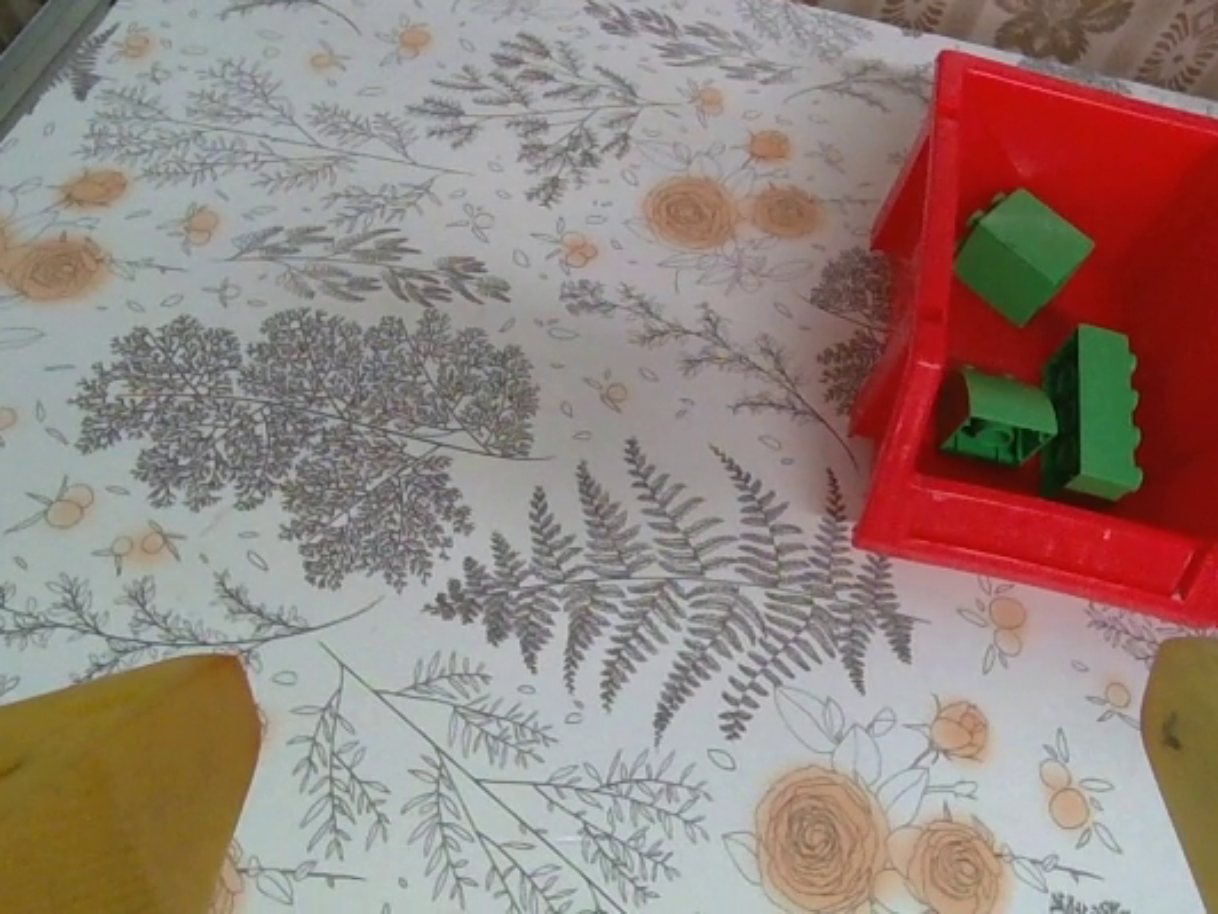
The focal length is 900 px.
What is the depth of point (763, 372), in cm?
34.3
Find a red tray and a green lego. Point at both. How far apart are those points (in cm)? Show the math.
Red tray: pixel (1159, 182), depth ≈ 34.6 cm
Green lego: pixel (1022, 250), depth ≈ 34.6 cm
Difference across the image ≈ 6.1 cm
Depth difference = 34.6 - 34.6 = 0.0 cm
Total distance = sqrt(difference across the image^2 + depth difference^2) = sqrt(6.1^2 + 0.0^2) = 6.1 cm
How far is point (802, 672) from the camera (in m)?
0.29
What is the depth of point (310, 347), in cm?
32.4
